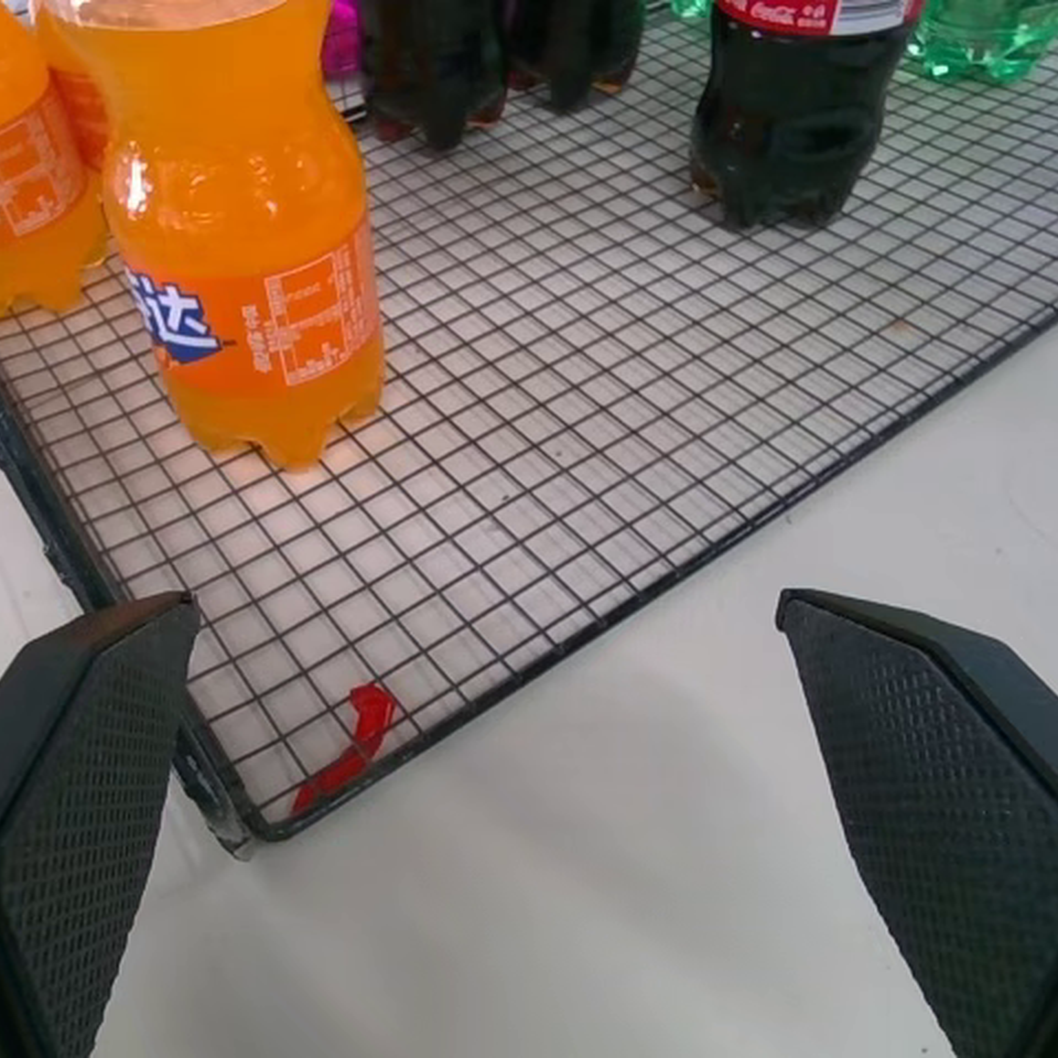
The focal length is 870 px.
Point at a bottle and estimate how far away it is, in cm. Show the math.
Location: (236, 192)
Endpoints: (118, 245), (365, 197)
Size in the image = sqrt((365 - 118)**2 + (245 - 197)**2) = 252 px
Physical size ~ 5.8 cm
Distance = focal length * physical size / size in the image = 870 * 5.8 / 252 = 20.0 cm
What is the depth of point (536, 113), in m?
0.37
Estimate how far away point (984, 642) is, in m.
0.08
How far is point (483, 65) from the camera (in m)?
0.33
